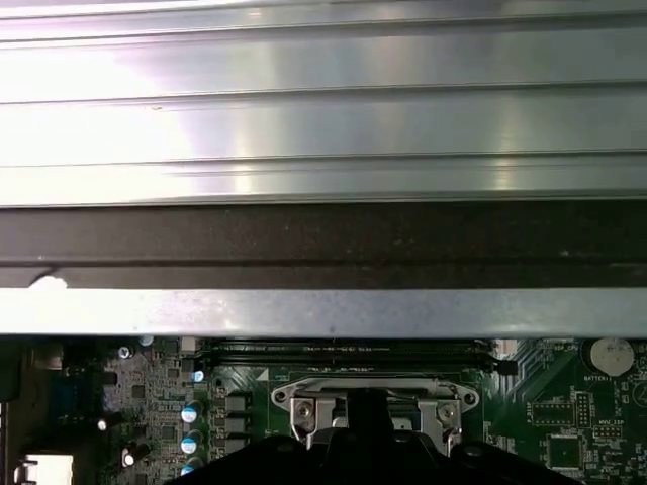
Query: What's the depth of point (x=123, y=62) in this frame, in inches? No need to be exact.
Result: about 9 inches
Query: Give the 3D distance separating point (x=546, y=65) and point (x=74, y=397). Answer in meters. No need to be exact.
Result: about 0.31 meters
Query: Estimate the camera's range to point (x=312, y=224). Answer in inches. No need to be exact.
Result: about 2 inches
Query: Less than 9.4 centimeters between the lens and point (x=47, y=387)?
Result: no
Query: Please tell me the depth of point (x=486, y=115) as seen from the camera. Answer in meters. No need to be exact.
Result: about 0.23 meters
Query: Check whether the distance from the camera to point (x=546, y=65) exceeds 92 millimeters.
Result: yes
